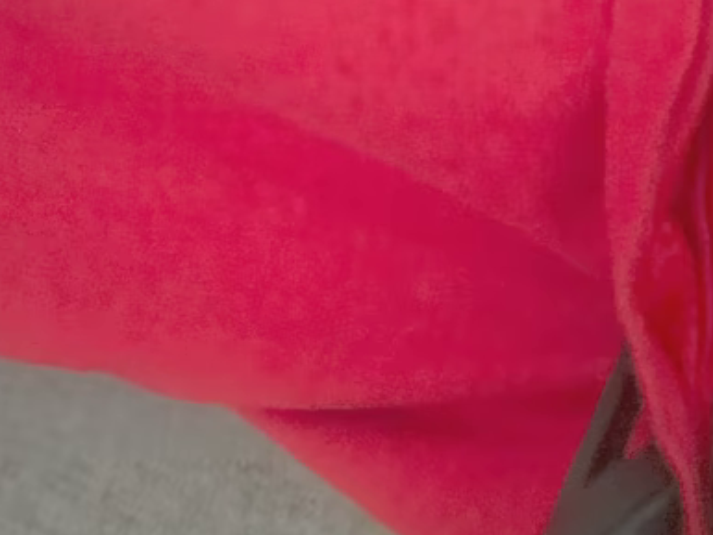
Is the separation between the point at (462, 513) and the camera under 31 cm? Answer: yes
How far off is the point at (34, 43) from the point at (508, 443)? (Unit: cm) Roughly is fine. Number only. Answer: 9
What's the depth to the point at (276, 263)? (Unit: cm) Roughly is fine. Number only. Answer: 14
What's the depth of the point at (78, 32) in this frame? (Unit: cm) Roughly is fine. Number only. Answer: 15
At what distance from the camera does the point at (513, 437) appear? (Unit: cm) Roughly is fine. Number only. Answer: 13
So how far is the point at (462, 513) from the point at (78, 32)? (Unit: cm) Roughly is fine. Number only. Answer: 9
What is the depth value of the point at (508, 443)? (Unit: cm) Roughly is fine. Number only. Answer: 13
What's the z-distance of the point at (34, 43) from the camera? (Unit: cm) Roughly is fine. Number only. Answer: 16
